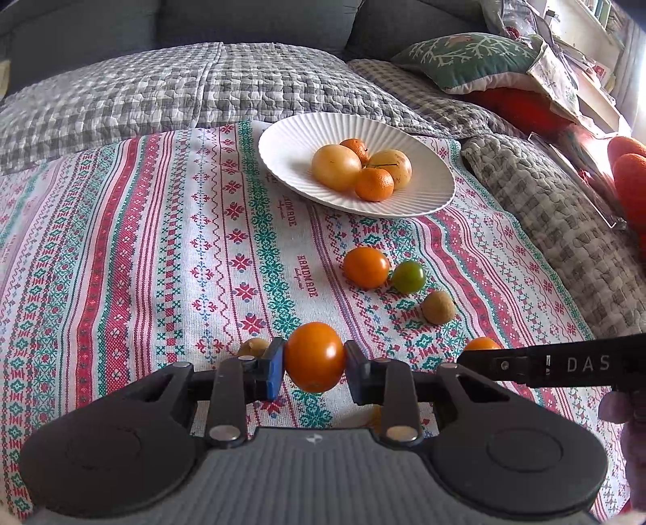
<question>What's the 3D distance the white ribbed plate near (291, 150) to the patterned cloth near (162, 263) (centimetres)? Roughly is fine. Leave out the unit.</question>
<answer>18</answer>
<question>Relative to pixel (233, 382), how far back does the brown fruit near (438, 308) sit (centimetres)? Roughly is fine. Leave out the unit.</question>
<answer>12</answer>
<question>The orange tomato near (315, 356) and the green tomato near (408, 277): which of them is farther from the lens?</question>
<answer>green tomato</answer>
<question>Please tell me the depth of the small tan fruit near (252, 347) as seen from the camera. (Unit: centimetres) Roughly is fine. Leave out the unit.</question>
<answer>17</answer>
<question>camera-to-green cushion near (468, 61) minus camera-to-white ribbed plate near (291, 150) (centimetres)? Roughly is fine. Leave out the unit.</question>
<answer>12</answer>
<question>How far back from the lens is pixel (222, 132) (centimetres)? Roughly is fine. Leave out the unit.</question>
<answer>34</answer>
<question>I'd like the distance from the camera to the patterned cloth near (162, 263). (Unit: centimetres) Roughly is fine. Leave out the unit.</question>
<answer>21</answer>
